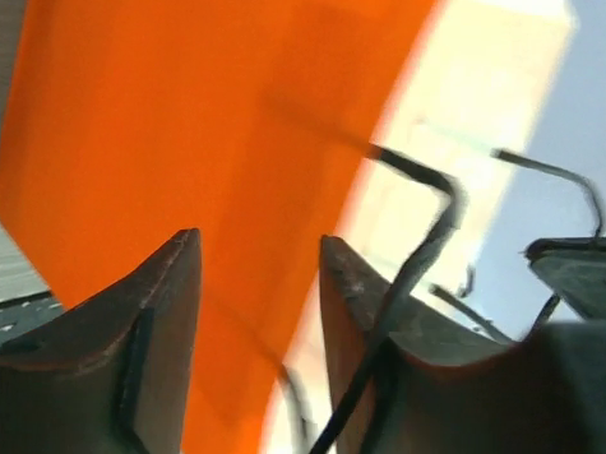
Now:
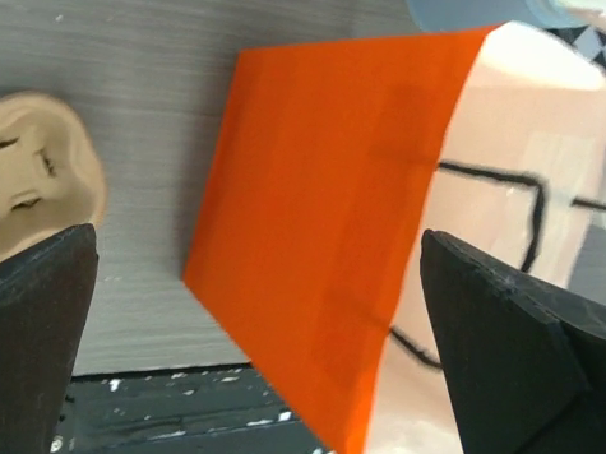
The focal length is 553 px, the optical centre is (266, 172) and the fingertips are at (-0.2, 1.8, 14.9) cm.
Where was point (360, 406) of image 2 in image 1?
[243, 451]
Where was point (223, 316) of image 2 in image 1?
[44, 266]
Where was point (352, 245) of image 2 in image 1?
[232, 237]
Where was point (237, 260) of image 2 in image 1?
[64, 203]
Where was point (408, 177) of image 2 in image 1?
[325, 161]
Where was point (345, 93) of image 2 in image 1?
out of view
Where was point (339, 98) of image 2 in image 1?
[214, 1]
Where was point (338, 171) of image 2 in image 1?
[211, 118]
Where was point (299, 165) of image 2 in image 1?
[149, 91]
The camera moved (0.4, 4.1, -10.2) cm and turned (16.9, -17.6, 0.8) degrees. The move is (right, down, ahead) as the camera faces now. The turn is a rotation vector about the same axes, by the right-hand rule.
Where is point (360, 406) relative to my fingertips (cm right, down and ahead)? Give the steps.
Same point in image 1: (243, 451)
Lens distortion: small
With the camera's turn undone = (243, 451) rotated by (-16.9, 17.6, -0.8) degrees = (440, 719)
Parallax in y = 719 - 406 = 313 px
Pixels from centre = 719 - 172 = 547 px
Depth = (focal length * move down - pixels from centre * move ahead) / parallax = (553 * 4.1 - 547 * (-10.2)) / 313 = (2267.3 - (-5579.4)) / 313 = 7846.7 / 313 = 25.1 cm
Right of the camera = (x - centre x) * depth / focal length = (360 - 266) * 25.1 / 553 = 4.3 cm
Down from the camera = (y - centre y) * depth / focal length = (406 - 172) * 25.1 / 553 = 10.6 cm
From the fingertips = (right, down, depth) - fingertips = (4.3, 10.6, 25.1) - (-0.2, 1.8, 14.9) = (4.5, 8.8, 10.2) cm
Between the fingers? no
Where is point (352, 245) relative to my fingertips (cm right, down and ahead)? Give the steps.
Same point in image 1: (232, 237)
Lens distortion: small
With the camera's turn undone = (232, 237) rotated by (-16.9, 17.6, -0.8) degrees = (413, 419)
Parallax in y = 419 - 245 = 174 px
Pixels from centre = 419 - 172 = 247 px
Depth = (focal length * move down - pixels from centre * move ahead) / parallax = (553 * 4.1 - 247 * (-10.2)) / 174 = (2267.3 - (-2519.4)) / 174 = 4786.7 / 174 = 27.5 cm
Right of the camera = (x - centre x) * depth / focal length = (352 - 266) * 27.5 / 553 = 4.3 cm
Down from the camera = (y - centre y) * depth / focal length = (245 - 172) * 27.5 / 553 = 3.6 cm
From the fingertips = (right, down, depth) - fingertips = (4.3, 3.6, 27.5) - (-0.2, 1.8, 14.9) = (4.5, 1.8, 12.6) cm
Between the fingers? no
